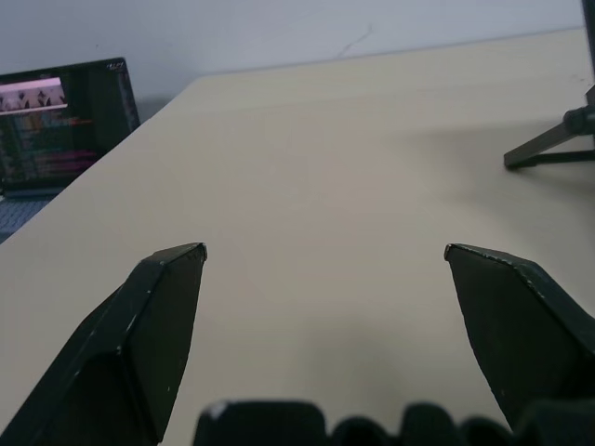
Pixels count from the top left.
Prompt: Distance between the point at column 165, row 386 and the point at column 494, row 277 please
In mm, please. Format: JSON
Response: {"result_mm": 72}

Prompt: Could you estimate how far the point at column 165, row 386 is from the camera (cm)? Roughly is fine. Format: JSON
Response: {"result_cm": 7}

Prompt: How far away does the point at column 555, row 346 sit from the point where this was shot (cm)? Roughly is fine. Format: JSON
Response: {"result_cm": 6}

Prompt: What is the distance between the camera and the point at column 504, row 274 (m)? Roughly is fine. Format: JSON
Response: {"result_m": 0.08}

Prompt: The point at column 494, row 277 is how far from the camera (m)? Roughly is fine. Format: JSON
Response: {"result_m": 0.08}

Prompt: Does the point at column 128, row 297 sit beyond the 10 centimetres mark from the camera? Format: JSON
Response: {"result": false}

